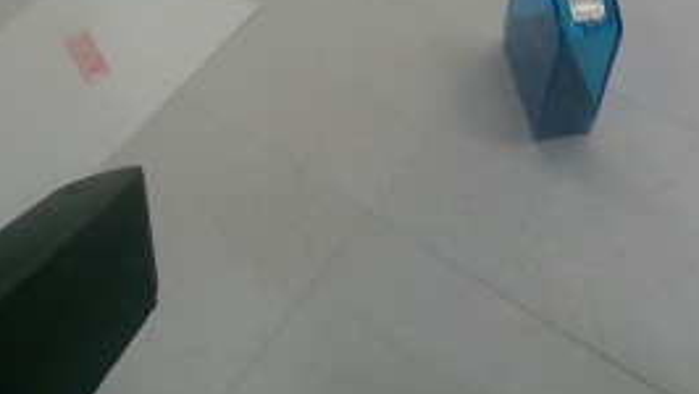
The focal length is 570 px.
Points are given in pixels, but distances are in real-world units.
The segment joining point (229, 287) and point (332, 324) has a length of 3.8 cm.
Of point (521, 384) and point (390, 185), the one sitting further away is point (390, 185).
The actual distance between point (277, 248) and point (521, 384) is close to 9.0 cm.
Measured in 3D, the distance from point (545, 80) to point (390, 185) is 6.5 cm.
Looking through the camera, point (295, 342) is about 18.6 cm away.
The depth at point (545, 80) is 18.1 cm.
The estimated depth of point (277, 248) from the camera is 20.2 cm.
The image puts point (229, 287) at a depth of 19.8 cm.
